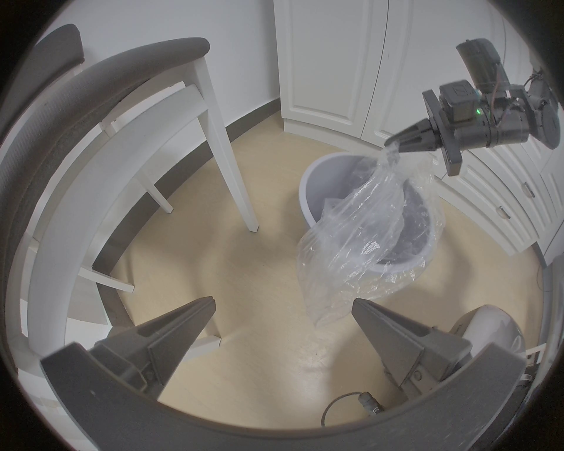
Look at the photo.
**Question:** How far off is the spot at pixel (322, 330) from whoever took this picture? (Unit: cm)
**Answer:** Roughly 31.8 centimeters.

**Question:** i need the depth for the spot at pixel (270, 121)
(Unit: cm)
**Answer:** Roughly 81.0 centimeters.

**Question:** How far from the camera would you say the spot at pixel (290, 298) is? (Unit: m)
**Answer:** Roughly 0.362 meters.

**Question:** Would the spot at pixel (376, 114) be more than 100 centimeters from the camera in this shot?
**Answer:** No.

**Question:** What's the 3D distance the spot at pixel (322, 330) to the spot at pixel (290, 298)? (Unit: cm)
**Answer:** Roughly 11.4 centimeters.

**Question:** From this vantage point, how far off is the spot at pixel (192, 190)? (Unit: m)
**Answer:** Roughly 0.561 meters.

